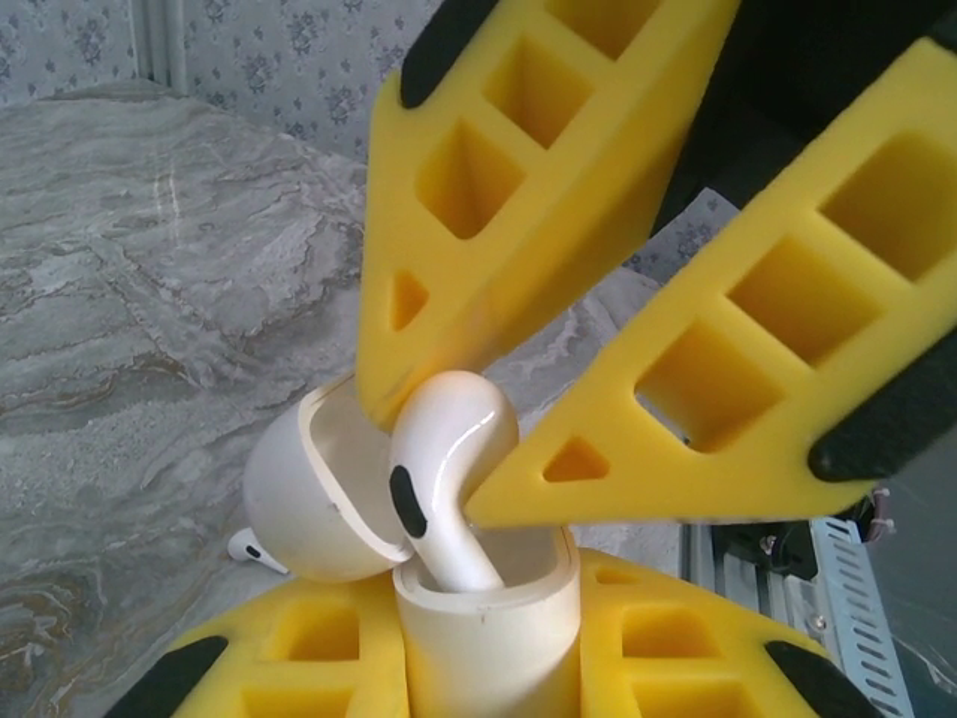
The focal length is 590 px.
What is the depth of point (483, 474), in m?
0.07
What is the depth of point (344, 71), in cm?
70.4
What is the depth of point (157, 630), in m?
0.26
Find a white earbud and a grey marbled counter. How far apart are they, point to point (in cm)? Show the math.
White earbud: pixel (449, 449), depth ~ 6.3 cm
Grey marbled counter: pixel (135, 269), depth ~ 43.8 cm
Difference in the image plane ~ 27.1 cm
Depth difference = 43.8 - 6.3 = 37.5 cm
Straight-line distance = sqrt(difference in the image plane**2 + depth difference**2) = sqrt(27.1**2 + 37.5**2) = 46.3 cm
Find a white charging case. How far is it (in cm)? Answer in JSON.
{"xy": [486, 636], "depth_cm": 5.8}
